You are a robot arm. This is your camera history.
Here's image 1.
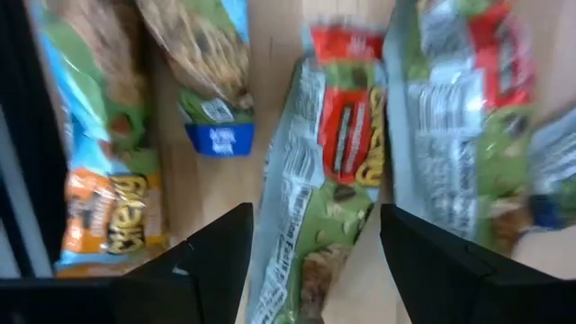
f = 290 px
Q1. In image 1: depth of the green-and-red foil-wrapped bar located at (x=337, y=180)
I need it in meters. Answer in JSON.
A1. {"answer_m": 0.094}

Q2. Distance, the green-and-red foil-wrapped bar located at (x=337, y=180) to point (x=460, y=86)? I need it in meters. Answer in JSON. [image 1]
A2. {"answer_m": 0.046}

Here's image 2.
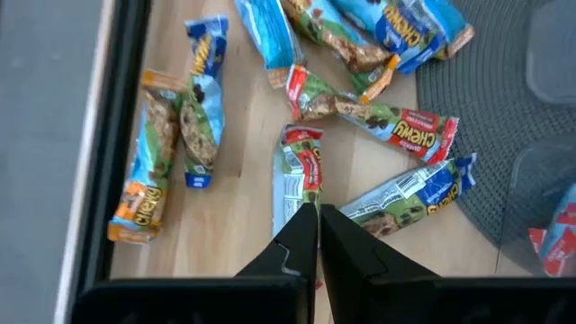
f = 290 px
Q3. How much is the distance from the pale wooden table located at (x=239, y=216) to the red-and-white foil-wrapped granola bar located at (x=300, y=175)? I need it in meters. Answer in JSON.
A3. {"answer_m": 0.063}

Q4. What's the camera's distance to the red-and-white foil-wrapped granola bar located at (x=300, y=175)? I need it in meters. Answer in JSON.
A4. {"answer_m": 0.215}

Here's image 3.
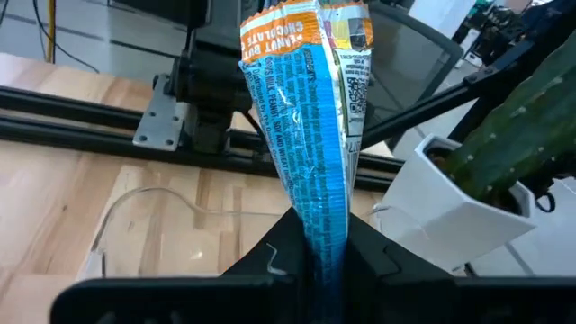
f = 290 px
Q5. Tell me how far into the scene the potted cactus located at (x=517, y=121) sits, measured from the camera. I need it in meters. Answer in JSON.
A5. {"answer_m": 0.263}

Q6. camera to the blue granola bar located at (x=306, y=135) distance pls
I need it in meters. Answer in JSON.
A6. {"answer_m": 0.075}

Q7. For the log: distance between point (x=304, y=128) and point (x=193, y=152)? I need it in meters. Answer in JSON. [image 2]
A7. {"answer_m": 0.085}

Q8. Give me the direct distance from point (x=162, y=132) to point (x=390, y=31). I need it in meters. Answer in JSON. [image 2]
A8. {"answer_m": 0.183}

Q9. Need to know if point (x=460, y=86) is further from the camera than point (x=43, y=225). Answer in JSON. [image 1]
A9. {"answer": false}

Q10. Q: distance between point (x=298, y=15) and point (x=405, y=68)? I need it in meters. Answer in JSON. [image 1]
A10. {"answer_m": 0.040}

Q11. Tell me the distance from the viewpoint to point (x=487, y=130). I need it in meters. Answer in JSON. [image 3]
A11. {"answer_m": 0.289}

